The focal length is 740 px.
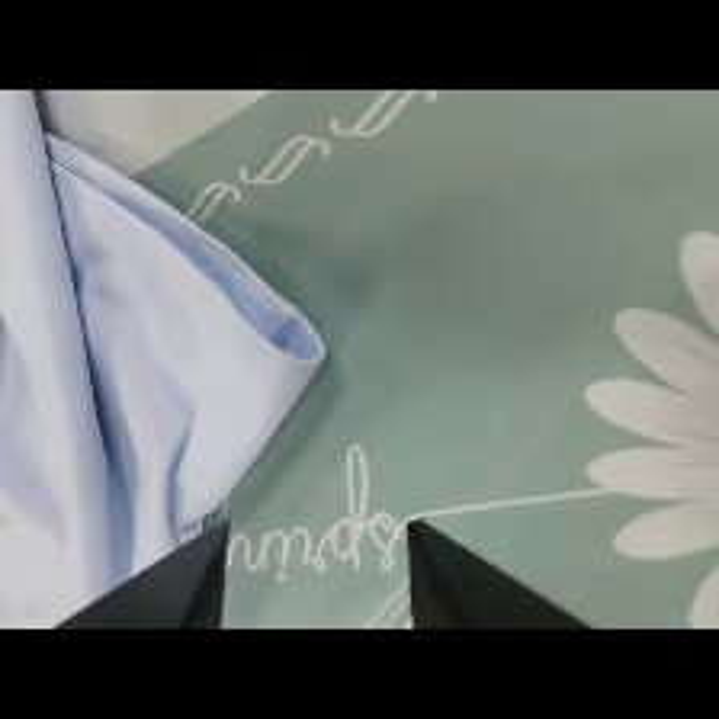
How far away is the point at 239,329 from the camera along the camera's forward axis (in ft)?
0.81

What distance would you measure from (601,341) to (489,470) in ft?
0.17

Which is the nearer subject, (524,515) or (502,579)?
(502,579)

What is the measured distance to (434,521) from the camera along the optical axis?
0.791ft

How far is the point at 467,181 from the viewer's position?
0.21 m

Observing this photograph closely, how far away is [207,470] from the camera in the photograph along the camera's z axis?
0.27m

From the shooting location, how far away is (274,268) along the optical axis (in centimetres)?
24.9

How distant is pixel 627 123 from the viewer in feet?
0.59

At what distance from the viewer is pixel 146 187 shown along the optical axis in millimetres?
265

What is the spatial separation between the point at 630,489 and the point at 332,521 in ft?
0.34

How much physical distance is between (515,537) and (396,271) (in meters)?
0.09

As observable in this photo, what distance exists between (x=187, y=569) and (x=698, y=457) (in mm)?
133

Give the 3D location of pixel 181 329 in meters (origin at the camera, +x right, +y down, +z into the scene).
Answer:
(-0.048, -0.026, 0.271)

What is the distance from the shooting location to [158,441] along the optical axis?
282 mm

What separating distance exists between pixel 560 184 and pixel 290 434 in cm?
12.2

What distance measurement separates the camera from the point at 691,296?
0.18 meters

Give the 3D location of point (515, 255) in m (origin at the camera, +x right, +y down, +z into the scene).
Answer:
(0.057, -0.040, 0.206)

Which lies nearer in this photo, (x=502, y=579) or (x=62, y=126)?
(x=502, y=579)

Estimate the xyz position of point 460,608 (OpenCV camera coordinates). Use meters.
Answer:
(0.031, 0.043, 0.152)

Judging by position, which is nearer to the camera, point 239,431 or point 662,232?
point 662,232

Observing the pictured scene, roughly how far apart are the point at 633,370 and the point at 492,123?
76 mm
